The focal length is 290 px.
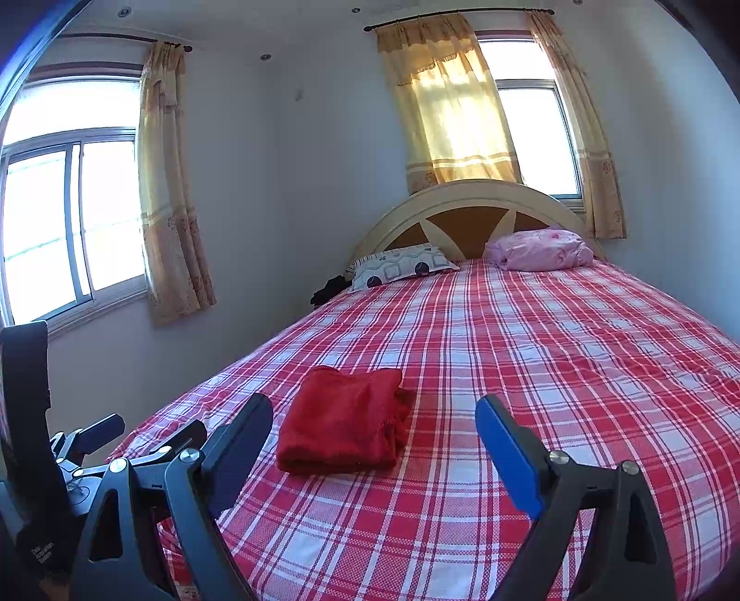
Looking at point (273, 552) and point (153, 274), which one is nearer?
point (273, 552)

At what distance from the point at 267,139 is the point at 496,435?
265.1cm

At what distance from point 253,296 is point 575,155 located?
8.093 feet

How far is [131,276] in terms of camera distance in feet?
3.647

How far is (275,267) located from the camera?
2.100m

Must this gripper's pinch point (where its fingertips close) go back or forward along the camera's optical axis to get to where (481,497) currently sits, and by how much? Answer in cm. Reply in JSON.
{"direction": "forward", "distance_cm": 14.2}

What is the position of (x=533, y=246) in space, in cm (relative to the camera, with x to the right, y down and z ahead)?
(82.2, -37.4, 126.8)

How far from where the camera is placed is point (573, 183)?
4.791 feet

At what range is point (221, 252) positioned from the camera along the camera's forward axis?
162.0 centimetres

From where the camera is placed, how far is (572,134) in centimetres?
124.4

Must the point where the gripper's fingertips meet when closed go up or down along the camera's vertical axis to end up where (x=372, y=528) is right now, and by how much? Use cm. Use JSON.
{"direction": "down", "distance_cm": 20.1}

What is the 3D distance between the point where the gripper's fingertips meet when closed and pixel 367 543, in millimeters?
238

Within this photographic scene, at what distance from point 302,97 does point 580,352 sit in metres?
2.624

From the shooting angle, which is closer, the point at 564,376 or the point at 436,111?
the point at 564,376

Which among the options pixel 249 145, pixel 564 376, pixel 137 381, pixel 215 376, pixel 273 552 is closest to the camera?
pixel 273 552

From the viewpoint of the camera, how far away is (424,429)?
420 mm

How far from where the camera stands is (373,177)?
191.3 centimetres

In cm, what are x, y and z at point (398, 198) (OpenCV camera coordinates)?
(18.2, -86.5, 190.4)

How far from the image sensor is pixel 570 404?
37.4 centimetres

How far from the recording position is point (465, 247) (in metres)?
1.799

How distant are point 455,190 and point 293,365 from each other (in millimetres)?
1565

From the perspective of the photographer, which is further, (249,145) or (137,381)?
(249,145)

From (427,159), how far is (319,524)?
1996 mm

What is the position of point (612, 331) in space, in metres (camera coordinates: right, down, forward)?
(0.611, 0.030, 0.541)

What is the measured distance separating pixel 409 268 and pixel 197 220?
1.325m

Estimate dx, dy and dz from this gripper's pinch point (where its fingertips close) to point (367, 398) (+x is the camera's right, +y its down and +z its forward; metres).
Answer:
(-0.010, 0.091, 0.320)

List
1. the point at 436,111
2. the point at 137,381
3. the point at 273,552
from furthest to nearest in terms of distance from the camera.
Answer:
the point at 436,111 → the point at 137,381 → the point at 273,552
